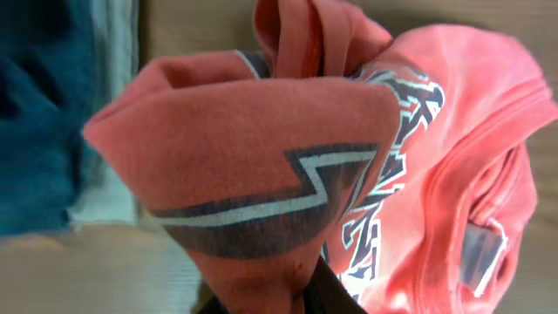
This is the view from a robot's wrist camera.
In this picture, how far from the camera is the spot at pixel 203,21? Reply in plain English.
About 7.1 inches.
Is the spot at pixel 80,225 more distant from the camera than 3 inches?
yes
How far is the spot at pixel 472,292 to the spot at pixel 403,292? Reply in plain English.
roughly 1.7 inches
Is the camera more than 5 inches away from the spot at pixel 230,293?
no
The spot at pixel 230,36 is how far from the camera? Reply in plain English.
About 7.2 inches.
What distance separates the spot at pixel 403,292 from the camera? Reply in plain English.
Approximately 7.0 inches.
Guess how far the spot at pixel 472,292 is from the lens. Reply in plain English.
6.9 inches, roughly.
